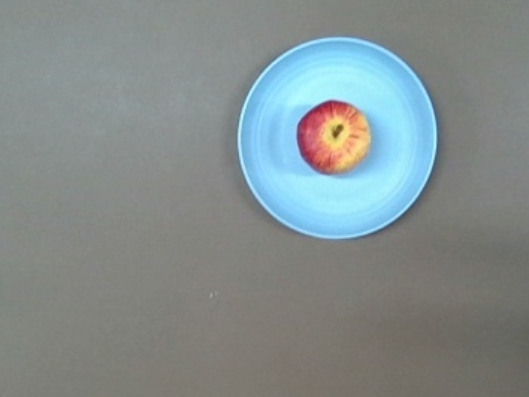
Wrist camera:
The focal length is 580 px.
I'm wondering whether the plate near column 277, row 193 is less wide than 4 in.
No
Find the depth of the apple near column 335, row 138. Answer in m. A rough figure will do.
The apple near column 335, row 138 sits 0.53 m from the camera.
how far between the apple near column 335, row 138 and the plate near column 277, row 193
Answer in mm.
The distance of the apple near column 335, row 138 from the plate near column 277, row 193 is about 99 mm.
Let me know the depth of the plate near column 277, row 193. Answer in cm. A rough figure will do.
The plate near column 277, row 193 appears at a camera distance of 60 cm.
